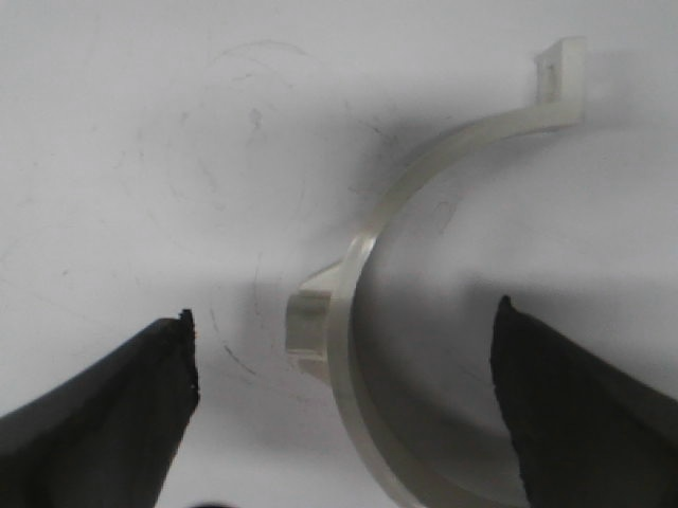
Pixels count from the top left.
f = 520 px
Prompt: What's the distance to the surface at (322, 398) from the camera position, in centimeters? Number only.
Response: 15.9

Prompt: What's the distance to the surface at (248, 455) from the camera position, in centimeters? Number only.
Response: 16.2

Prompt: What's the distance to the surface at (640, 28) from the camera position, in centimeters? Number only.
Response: 14.3

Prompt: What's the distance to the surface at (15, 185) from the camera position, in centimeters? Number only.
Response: 16.3

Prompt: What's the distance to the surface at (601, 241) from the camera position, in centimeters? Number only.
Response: 14.7

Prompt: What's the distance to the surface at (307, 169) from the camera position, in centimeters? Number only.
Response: 15.4

